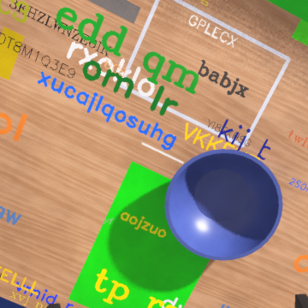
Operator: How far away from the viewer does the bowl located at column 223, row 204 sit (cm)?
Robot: That's 26.3 centimeters.
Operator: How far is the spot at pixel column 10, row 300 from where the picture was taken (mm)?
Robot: It's 315 millimeters away.
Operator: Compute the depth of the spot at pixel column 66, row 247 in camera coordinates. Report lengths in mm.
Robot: The depth is 296 millimeters.
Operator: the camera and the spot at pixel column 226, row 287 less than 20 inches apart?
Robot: Yes
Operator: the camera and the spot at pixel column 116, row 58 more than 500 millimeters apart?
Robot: No
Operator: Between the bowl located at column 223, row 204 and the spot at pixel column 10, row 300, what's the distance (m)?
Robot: I'd say 0.214 meters.
